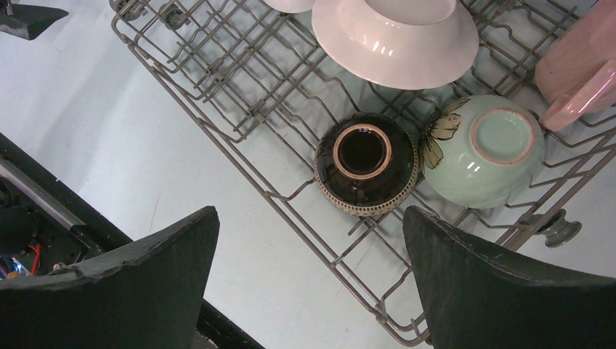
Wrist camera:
> What distance lies between the dark brown bowl at column 365, row 163 and the tips of the gripper?
My estimate: 0.154 m.
> How far left or right should I steer the arm to line up with the pale green bowl at column 483, row 149?
It's 0.151 m right.
> Which way should I jog the tool to line it up with the rack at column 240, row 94, left or right?
Left, that's it.
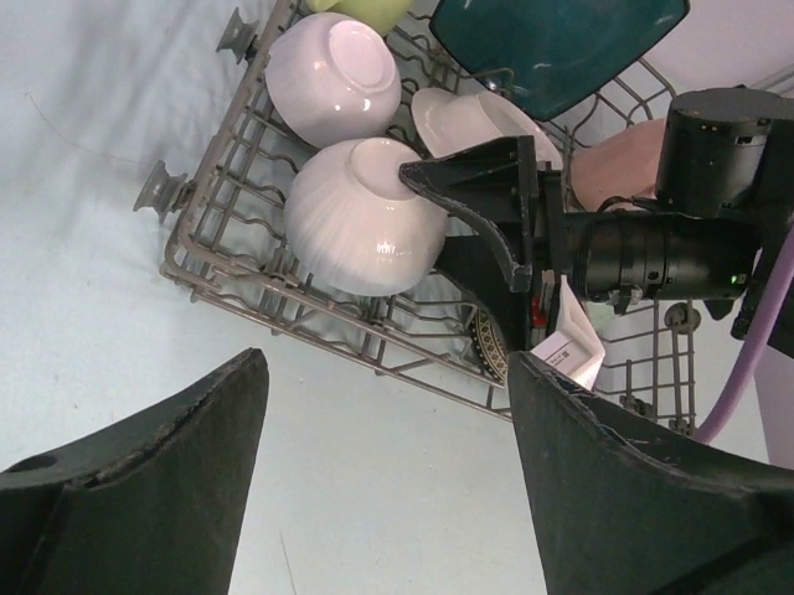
> What distance lies between the dish rack at column 235, row 253 and the tips of the gripper?
My estimate: 0.248 m.
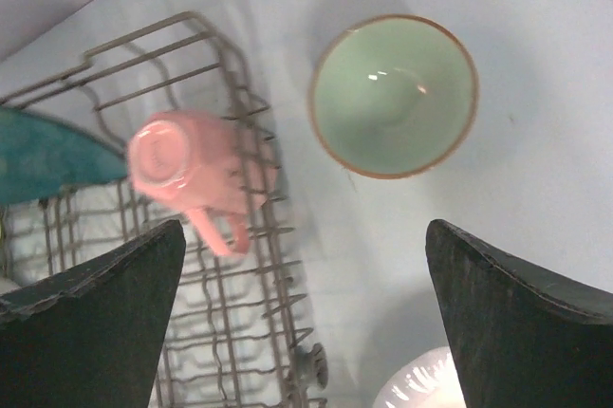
> What distance lies between the pale green bowl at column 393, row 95 and the tips of the gripper?
My estimate: 0.222 m.
